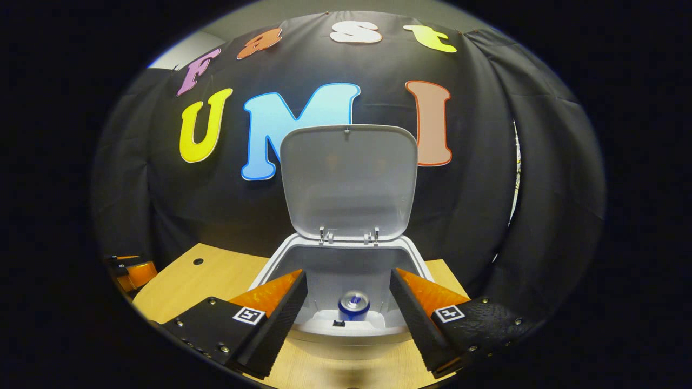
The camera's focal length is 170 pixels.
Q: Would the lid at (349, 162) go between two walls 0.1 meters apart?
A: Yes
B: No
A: B
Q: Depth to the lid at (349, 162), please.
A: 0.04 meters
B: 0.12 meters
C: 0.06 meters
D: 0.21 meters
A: D
